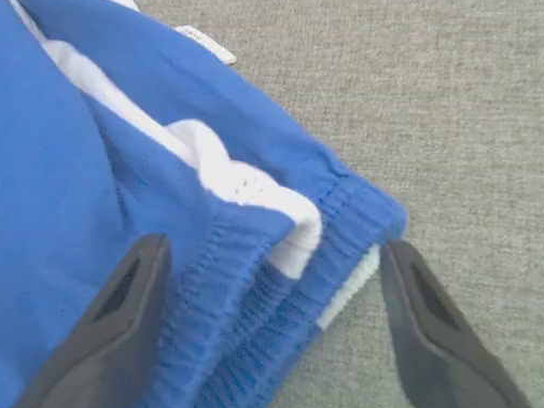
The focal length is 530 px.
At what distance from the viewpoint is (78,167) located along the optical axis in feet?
0.437

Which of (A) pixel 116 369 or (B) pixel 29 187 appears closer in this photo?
(A) pixel 116 369

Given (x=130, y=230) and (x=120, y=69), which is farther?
(x=120, y=69)

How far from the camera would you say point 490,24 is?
14.5cm

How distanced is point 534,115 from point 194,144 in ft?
0.270

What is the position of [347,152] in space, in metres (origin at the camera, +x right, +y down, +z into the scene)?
(0.020, -0.013, 0.140)

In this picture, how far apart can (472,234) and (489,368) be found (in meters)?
0.052

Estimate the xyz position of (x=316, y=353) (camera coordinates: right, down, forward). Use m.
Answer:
(0.010, 0.034, 0.123)

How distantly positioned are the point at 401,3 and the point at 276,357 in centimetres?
10.7

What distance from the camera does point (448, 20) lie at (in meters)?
0.149

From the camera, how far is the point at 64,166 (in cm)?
13.4

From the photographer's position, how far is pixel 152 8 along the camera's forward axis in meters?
0.186

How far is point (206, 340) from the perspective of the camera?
102 millimetres

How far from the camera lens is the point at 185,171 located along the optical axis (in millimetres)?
127

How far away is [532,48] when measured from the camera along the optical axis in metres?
0.138

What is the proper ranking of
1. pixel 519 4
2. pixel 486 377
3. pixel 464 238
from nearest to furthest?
1. pixel 486 377
2. pixel 464 238
3. pixel 519 4

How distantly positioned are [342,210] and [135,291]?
0.052m

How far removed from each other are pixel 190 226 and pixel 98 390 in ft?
0.180

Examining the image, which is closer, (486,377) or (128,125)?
(486,377)

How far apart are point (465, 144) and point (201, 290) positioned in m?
0.074

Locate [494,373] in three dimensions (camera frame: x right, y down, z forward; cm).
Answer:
(3.1, 2.4, 7.6)

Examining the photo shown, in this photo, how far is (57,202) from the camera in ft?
0.427

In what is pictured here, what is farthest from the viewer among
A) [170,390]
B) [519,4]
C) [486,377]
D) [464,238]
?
[519,4]
